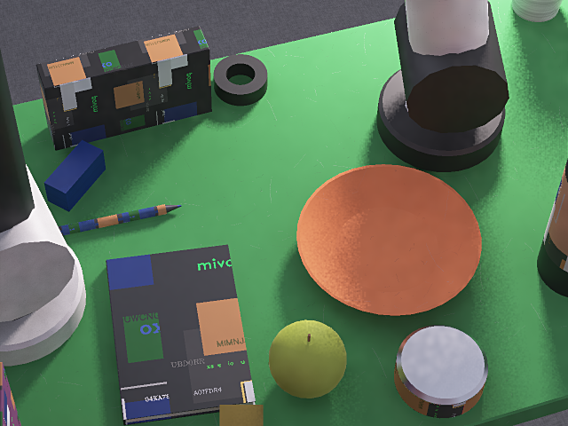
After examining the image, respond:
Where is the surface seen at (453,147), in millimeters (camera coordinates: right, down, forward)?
(176, -68, 1382)

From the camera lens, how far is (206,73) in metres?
1.398

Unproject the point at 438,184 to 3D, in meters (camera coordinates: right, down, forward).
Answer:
(0.159, -0.030, 1.368)

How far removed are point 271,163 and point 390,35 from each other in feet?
0.759

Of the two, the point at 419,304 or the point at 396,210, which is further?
the point at 396,210

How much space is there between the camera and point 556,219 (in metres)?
1.258

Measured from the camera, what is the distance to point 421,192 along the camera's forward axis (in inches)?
54.03

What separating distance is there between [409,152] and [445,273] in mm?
147

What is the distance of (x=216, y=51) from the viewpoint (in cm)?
275.5

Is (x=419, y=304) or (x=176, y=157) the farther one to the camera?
(x=176, y=157)

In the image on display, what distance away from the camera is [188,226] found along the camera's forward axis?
4.459 ft

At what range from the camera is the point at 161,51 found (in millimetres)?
1368

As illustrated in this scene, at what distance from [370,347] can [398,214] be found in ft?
0.524

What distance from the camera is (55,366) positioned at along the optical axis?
1260 mm

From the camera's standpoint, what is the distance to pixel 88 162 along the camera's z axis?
53.77 inches

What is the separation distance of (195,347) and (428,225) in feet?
0.903
